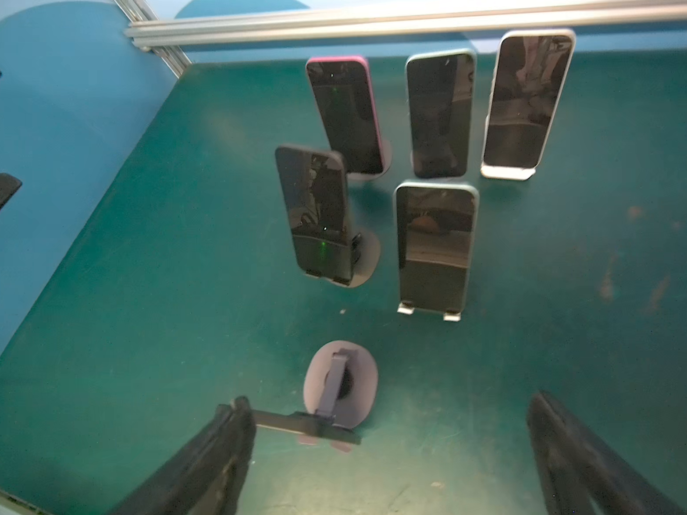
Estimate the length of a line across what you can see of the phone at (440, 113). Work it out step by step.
Physical span ≈ 6.7 cm
Opposite edges: (410, 115), (470, 112)
Span in pixels = √((470 - 410)² + (115 - 112)²) = 60 px
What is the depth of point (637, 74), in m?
0.439
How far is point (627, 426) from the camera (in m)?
0.272
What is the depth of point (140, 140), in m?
0.577
